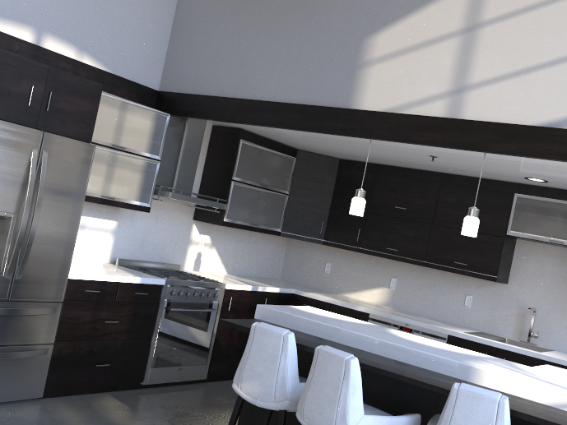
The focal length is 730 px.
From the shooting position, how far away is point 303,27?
552 centimetres

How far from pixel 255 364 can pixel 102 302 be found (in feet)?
5.88

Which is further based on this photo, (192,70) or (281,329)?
(192,70)

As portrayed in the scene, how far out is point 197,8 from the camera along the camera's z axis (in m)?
6.18

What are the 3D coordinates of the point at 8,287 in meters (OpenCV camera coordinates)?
(-1.71, 0.47, 4.68)

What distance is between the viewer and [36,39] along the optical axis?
17.5 ft

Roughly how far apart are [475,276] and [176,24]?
3441 millimetres

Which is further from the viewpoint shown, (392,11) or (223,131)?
(223,131)

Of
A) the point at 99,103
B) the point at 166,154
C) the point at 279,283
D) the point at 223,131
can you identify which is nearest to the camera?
the point at 99,103

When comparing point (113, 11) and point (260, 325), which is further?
point (113, 11)

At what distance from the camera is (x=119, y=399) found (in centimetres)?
543

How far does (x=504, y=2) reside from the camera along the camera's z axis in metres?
4.61

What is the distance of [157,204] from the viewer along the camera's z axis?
654 cm

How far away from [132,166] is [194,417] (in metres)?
1.97

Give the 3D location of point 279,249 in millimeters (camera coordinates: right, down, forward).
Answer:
(-42, 410, 8091)

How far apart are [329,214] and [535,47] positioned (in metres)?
3.43

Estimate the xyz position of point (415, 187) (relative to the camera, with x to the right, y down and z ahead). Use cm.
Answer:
(128, -25, 699)

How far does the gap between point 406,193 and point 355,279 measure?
1.14 meters

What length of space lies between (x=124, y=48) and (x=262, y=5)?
3.81 ft

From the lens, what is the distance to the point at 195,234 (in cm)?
698

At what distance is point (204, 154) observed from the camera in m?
6.91

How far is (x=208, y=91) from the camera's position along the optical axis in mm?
5988

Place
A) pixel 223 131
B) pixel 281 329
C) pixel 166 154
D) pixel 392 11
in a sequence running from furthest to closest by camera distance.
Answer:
pixel 223 131 > pixel 166 154 > pixel 392 11 > pixel 281 329
